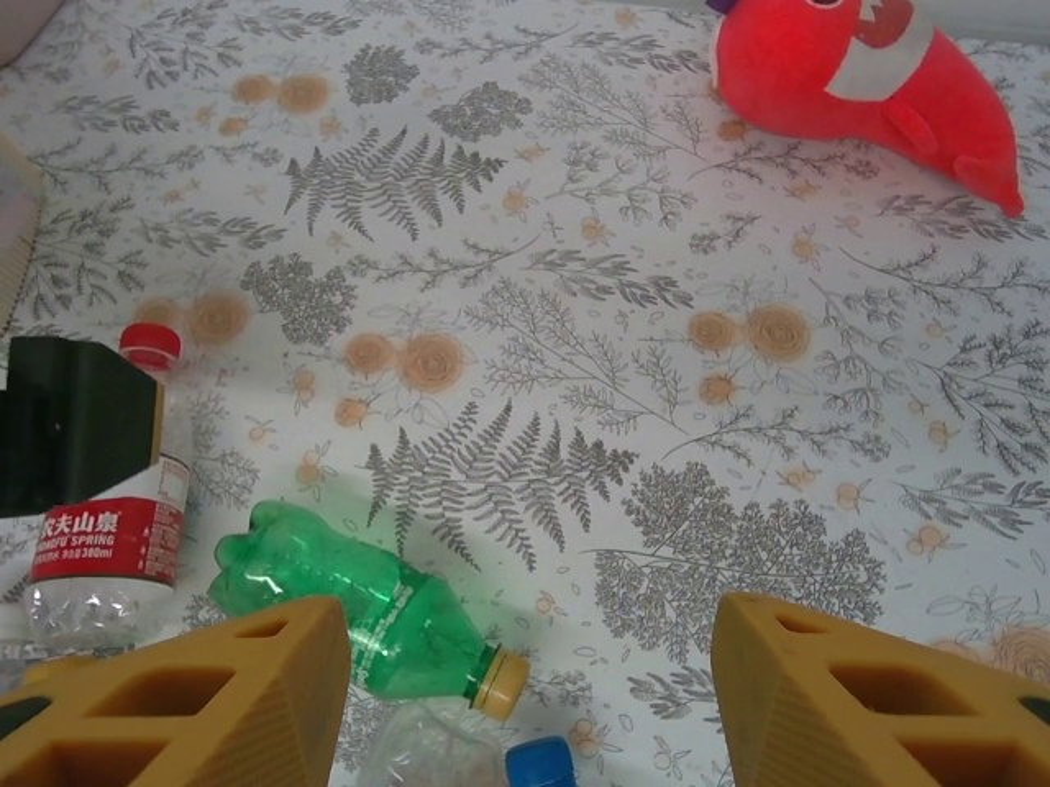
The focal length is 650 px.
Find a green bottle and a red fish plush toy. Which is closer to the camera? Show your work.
Green bottle: at (417, 646), depth ≈ 29.5 cm
Red fish plush toy: at (811, 69), depth ≈ 37.5 cm
Comparison: 29.5 < 37.5
Closer: green bottle
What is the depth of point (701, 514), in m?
0.362
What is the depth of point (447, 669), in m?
0.297
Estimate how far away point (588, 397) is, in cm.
39.0
